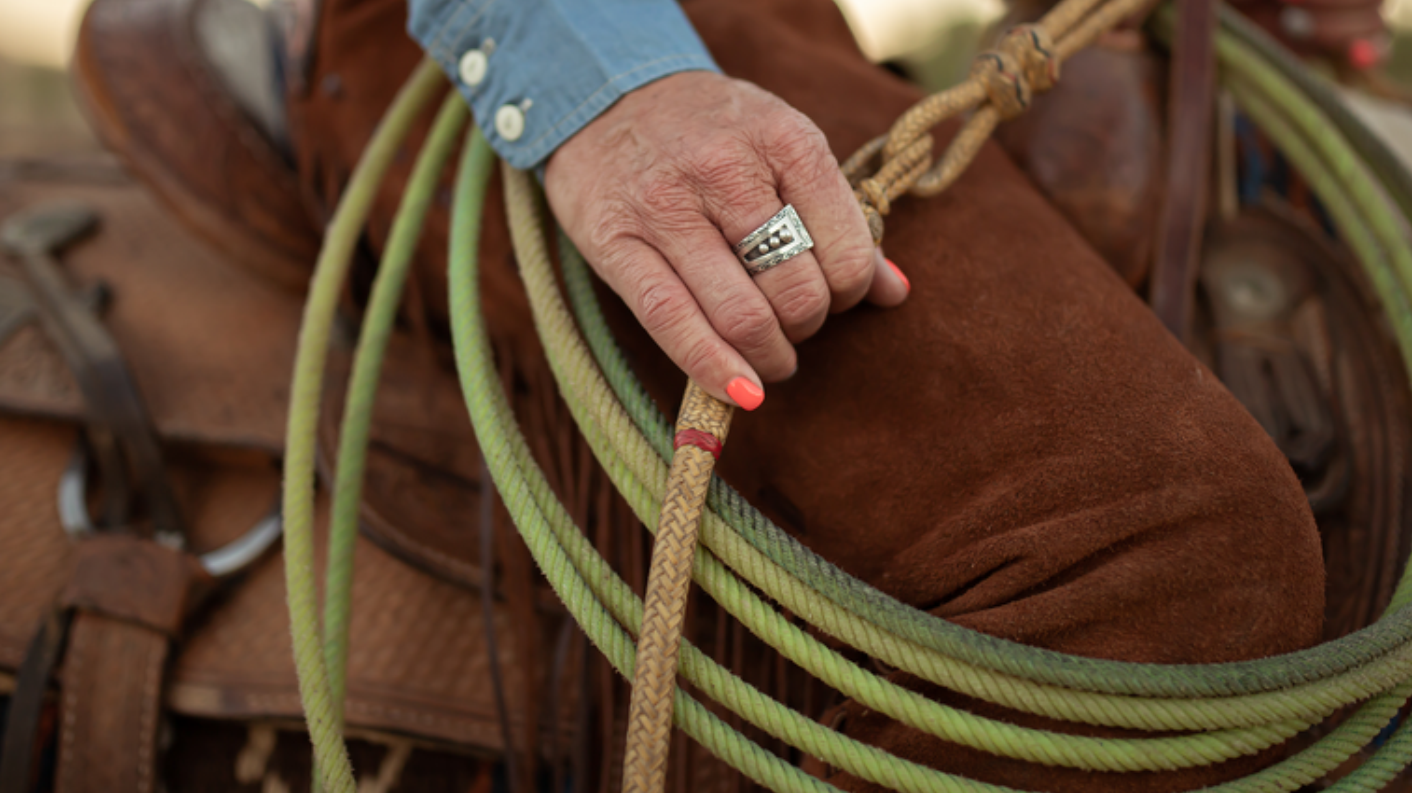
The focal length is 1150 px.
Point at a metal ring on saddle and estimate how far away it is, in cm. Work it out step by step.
Position in the image: (207, 560)
Opposite edges: (56, 489), (265, 551)
Size in the image = sqrt((265 - 56)^2 + (551 - 489)^2) = 218 px
Real size ≈ 9.0 cm
Depth = focal length * real size / size in the image = 1150 * 9.0 / 218 = 47.5 cm
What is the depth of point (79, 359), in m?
0.507
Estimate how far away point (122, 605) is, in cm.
43.6
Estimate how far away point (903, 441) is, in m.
0.338
